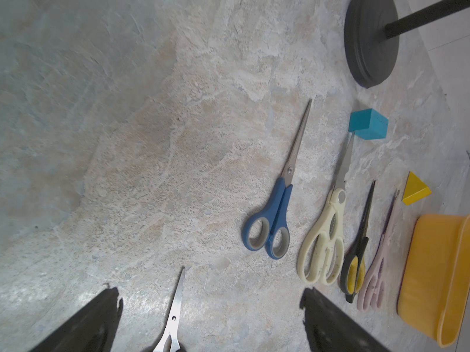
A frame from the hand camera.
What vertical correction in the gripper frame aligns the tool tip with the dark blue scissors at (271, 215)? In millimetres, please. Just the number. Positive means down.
30

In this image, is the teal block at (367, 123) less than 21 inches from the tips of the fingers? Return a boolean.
true

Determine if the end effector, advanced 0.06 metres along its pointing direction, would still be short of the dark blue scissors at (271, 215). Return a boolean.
true

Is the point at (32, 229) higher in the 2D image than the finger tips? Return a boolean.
true

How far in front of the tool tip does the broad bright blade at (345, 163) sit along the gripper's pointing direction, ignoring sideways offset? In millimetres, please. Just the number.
182

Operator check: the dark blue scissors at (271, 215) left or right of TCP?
right

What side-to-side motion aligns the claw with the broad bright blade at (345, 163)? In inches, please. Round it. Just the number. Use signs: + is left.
-7

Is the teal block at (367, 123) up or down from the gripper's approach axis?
up

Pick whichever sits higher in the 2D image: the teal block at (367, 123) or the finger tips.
the teal block at (367, 123)

